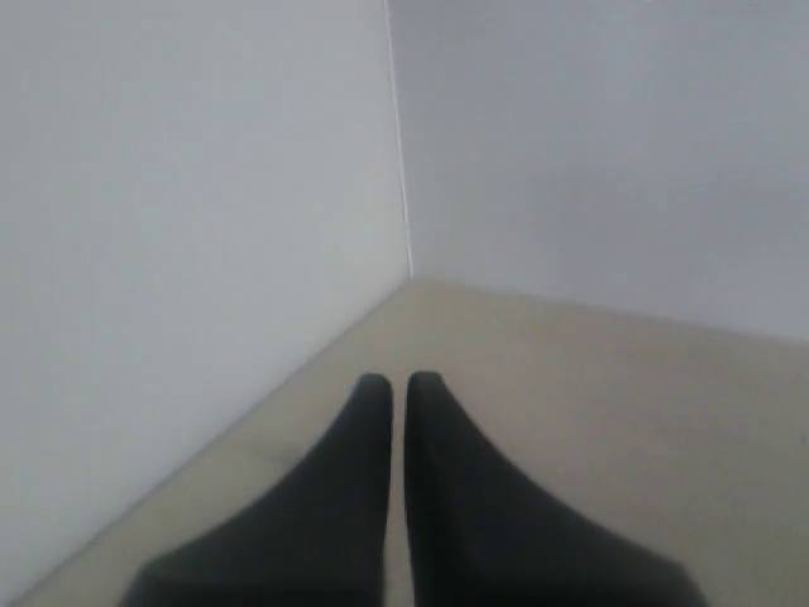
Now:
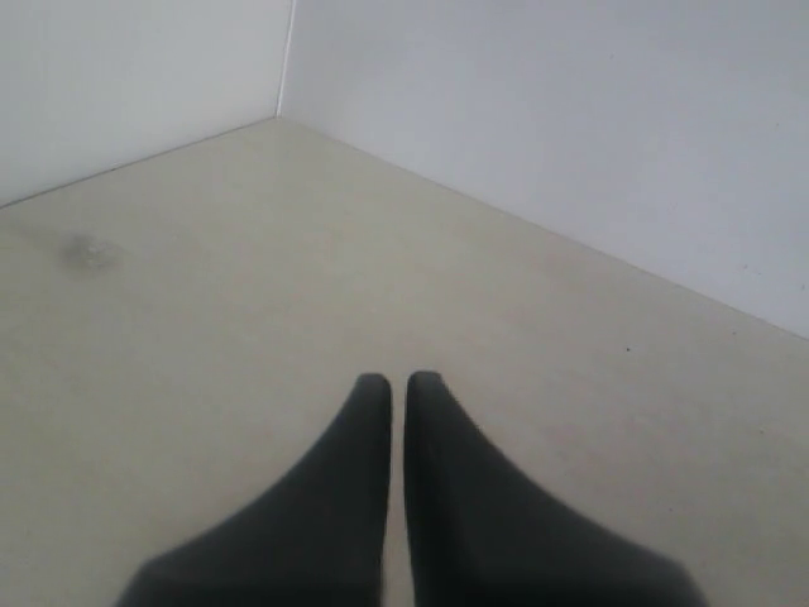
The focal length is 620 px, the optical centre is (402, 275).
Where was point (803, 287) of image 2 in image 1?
out of view
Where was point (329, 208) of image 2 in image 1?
[477, 365]
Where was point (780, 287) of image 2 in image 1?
out of view
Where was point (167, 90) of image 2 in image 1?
[325, 302]
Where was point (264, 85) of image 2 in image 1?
[397, 263]
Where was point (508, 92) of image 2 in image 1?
[612, 217]
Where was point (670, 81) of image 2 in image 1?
[768, 172]
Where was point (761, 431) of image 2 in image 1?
out of view
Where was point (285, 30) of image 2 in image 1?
[403, 215]
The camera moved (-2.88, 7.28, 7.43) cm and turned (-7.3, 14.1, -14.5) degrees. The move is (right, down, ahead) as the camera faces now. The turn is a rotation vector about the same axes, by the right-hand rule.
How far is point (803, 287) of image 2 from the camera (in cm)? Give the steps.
Same point in image 1: out of view, so can't triangulate
Estimated depth ≈ 60.2 cm
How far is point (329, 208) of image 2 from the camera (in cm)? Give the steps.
Same point in image 1: (477, 365)
Lens distortion: small
Without the rotation = (477, 365) rotated by (7.3, -14.1, 14.5) degrees = (310, 283)
Parallax in y = 283 - 208 = 75 px
Pixels from centre = 283 - 275 = 8 px
Depth = (focal length · move down - pixels from centre · move ahead) / parallax = (620 · 7.28 - 8 · 7.43) / 75 = (4513.6 - 59.44) / 75 = 4454.16 / 75 = 59.4 cm
